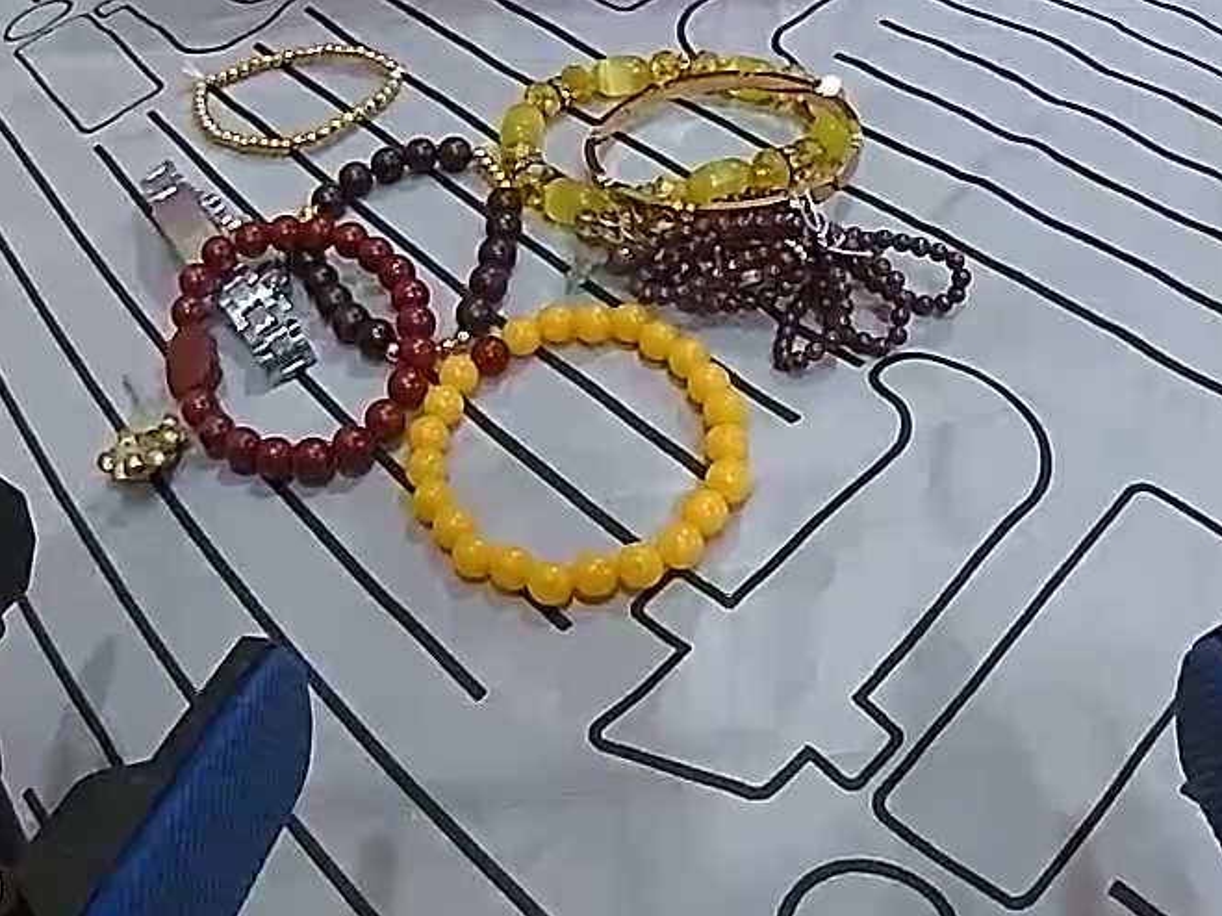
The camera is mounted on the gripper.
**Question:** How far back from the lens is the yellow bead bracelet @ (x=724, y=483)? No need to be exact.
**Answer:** About 19 cm.

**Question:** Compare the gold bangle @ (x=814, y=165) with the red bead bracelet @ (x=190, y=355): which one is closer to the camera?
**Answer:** The red bead bracelet is closer.

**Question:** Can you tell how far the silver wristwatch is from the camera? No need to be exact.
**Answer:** Maybe 23 cm.

